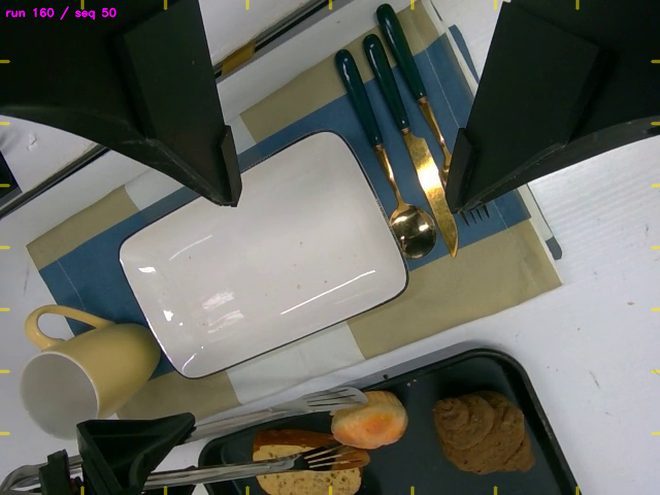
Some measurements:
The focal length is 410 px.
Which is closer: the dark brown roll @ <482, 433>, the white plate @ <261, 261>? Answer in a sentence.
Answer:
Checking the dark brown roll @ <482, 433> against the white plate @ <261, 261>, the one with less depth is the dark brown roll.
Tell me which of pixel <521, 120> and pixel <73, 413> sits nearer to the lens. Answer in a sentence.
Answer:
Between pixel <73, 413> and pixel <521, 120>, the nearer to the camera turns out to be pixel <521, 120>.
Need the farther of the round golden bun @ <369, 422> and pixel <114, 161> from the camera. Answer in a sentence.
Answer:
Of the round golden bun @ <369, 422> and pixel <114, 161>, the more remote from the camera is pixel <114, 161>.
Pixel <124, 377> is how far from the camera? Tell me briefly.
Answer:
Pixel <124, 377> sits 36.0 centimetres from the camera.
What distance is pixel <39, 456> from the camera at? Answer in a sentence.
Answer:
By my estimate, pixel <39, 456> is 49.3 centimetres from the camera.
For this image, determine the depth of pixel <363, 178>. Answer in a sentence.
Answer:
Relative to the camera, pixel <363, 178> sits at a depth of 33.0 centimetres.
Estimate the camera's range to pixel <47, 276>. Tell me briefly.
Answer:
The camera sees pixel <47, 276> at a depth of 43.2 centimetres.
